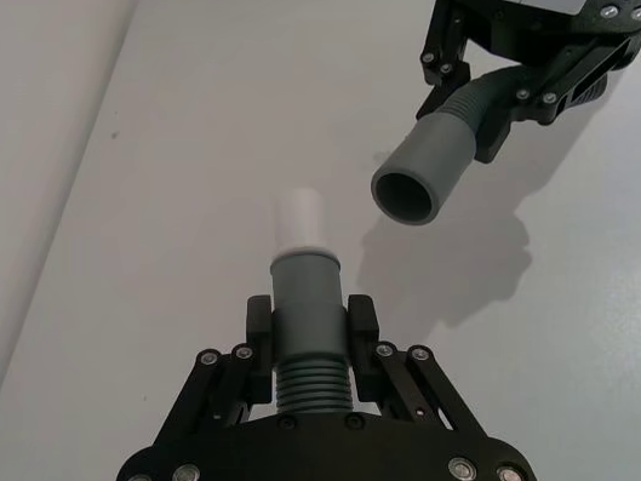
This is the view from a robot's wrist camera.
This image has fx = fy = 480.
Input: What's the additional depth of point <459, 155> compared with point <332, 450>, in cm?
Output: 8.0 centimeters
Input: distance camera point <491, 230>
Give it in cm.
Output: 29.8 centimeters
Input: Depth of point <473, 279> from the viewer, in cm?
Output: 28.1 centimeters
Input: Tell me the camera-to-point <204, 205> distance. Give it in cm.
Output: 36.1 centimeters
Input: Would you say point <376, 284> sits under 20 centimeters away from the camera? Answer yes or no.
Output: no
